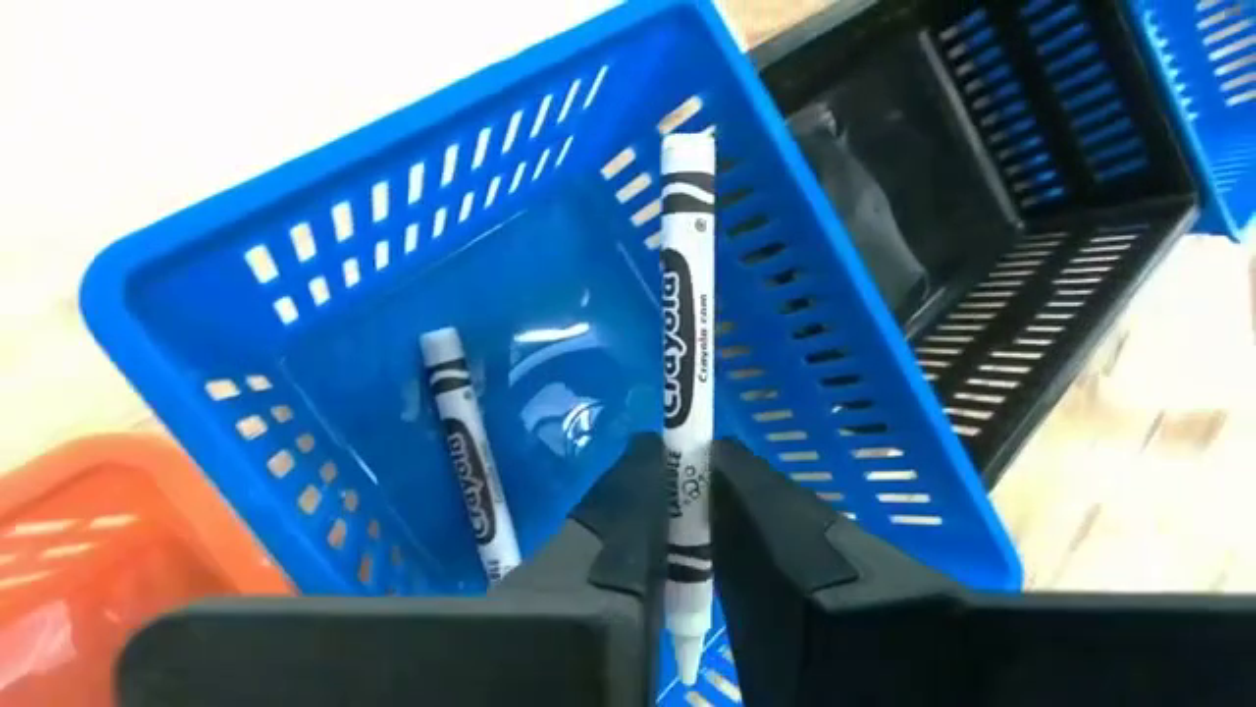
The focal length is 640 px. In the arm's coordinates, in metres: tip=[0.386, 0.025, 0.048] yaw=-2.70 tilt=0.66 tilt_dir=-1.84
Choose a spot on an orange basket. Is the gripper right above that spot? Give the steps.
Orange basket: pixel (128, 543)
Where the gripper would land: (572, 461)
Error right in the picture ≈ -0.090 m
Error up in the picture ≈ -0.014 m
Picture right, in the arm's axes = (cos(yaw), sin(yaw)) = (cos(-2.70), sin(-2.70)) = (-0.904, -0.427)
Picture up, in the arm's axes = (-sin(yaw), cos(yaw)) = (0.427, -0.904)
Move = error right × picture right + error up × picture up = -0.090 × (-0.904, -0.427) + (-0.014) × (0.427, -0.904) = (0.075, 0.051) m
Goal = tip + move = (0.386, 0.025) + (0.075, 0.051) = (0.461, 0.076) m
Distance to move = √(0.075² + 0.051²) = 0.091 m
Lined up (within 0.02 m)? 0.091 ≥ 0.02, so no
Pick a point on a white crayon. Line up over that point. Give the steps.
White crayon: pixel (446, 372)
Where the gripper would land: (572, 461)
Error right in the picture ≈ -0.034 m
Error up in the picture ≈ 0.020 m
Picture right, in the arm's axes = (cos(yaw), sin(yaw)) = (cos(-2.70), sin(-2.70)) = (-0.904, -0.427)
Picture up, in the arm's axes = (-sin(yaw), cos(yaw)) = (0.427, -0.904)
Move = error right × picture right + error up × picture up = -0.034 × (-0.904, -0.427) + 0.020 × (0.427, -0.904) = (0.039, -0.004) m
Goal = tip + move = (0.386, 0.025) + (0.039, -0.004) = (0.425, 0.021) m
Distance to move = √(0.039² + (-0.004)²) = 0.039 m
Lined up before moving (within 0.02 m)? 0.039 ≥ 0.02, so no
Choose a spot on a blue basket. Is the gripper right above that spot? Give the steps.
Blue basket: pixel (464, 218)
Where the gripper would land: (572, 461)
Error right in the picture ≈ -0.032 m
Error up in the picture ≈ 0.053 m
Picture right, in the arm's axes = (cos(yaw), sin(yaw)) = (cos(-2.70), sin(-2.70)) = (-0.904, -0.427)
Picture up, in the arm's axes = (-sin(yaw), cos(yaw)) = (0.427, -0.904)
Move = error right × picture right + error up × picture up = -0.032 × (-0.904, -0.427) + 0.053 × (0.427, -0.904) = (0.052, -0.034) m
Goal = tip + move = (0.386, 0.025) + (0.052, -0.034) = (0.438, -0.009) m
Distance to move = √(0.052² + (-0.034)²) = 0.062 m
Lined up (within 0.02 m)? 0.062 ≥ 0.02, so no
